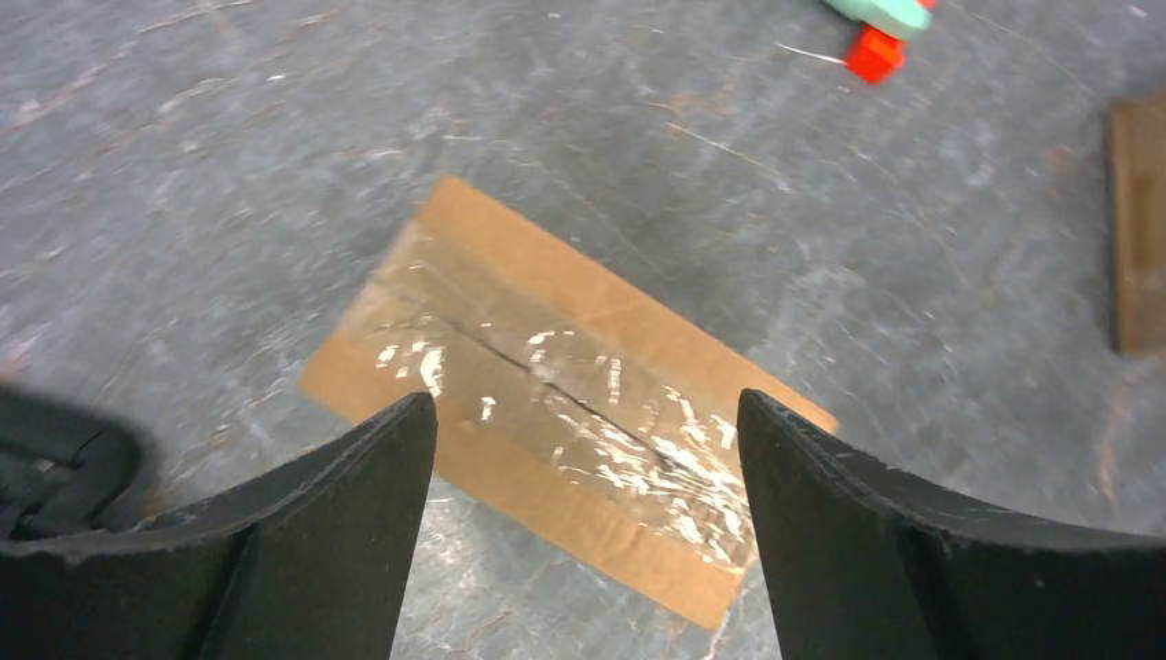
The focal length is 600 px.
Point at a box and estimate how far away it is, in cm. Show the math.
Location: (585, 388)
Opposite edges: (502, 512), (638, 292)
Size in the image = √((638 - 502)² + (512 - 292)²) = 259 px
Actual size ≈ 9.5 cm
Depth = focal length · actual size / size in the image = 600 · 9.5 / 259 = 22.0 cm
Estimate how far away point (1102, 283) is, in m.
0.387
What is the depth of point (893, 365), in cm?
36.4
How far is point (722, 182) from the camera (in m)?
0.357
